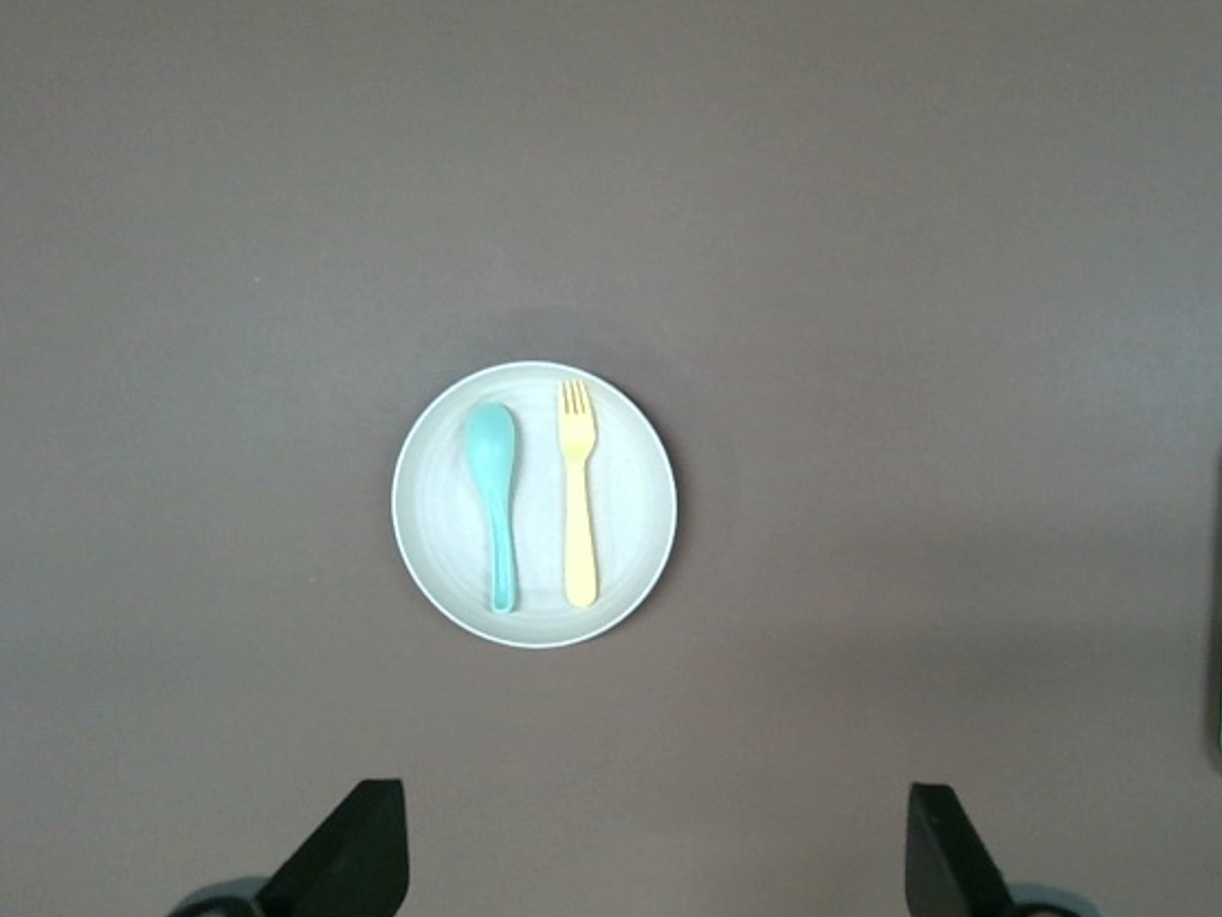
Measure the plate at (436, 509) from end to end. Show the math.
Physical span ≈ 20.0 cm
Opposite edges: (534, 361), (534, 647)
Span in the image = 647 - 361 = 286 px
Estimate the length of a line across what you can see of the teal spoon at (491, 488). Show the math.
Physical span ≈ 14.5 cm
Opposite edges: (490, 403), (493, 610)
Span in the image = √((493 - 490)² + (610 - 403)²) = 207 px
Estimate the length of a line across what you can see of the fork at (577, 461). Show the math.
Physical span ≈ 15.7 cm
Opposite edges: (576, 381), (579, 605)
Span in the image = √((579 - 576)² + (605 - 381)²) = 224 px
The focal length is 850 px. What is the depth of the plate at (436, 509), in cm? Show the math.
Depth = focal length · physical span / span in the image = 850 · 20.0 / 286 = 59.4 cm
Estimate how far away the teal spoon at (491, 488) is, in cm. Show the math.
Depth = focal length · physical span / span in the image = 850 · 14.5 / 207 = 59.5 cm
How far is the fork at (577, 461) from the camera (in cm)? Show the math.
Depth = focal length · physical span / span in the image = 850 · 15.7 / 224 = 59.6 cm
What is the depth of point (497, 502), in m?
0.60
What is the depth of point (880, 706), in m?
0.61
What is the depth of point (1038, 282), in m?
0.58
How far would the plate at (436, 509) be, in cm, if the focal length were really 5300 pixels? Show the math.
Depth = focal length · physical span / span in the image = 5300 · 20.0 / 286 = 370.6 cm
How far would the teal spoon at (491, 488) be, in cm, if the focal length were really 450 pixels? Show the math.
Depth = focal length · physical span / span in the image = 450 · 14.5 / 207 = 31.5 cm
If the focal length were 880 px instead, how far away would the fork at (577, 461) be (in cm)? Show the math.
Depth = focal length · physical span / span in the image = 880 · 15.7 / 224 = 61.7 cm
